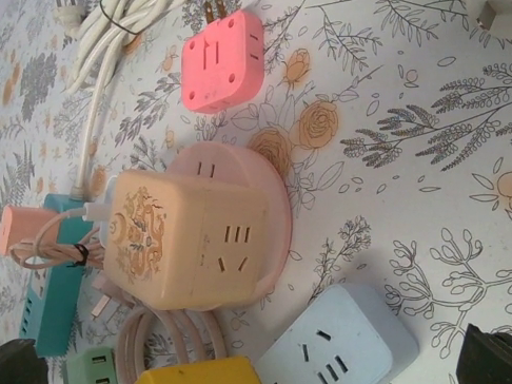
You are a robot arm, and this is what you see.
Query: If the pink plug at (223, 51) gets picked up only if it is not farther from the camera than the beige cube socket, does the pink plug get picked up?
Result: no
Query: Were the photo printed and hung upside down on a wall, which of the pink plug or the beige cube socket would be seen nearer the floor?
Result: the pink plug
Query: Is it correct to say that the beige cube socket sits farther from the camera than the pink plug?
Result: no
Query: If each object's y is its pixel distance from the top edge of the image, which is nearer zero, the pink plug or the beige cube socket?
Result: the pink plug
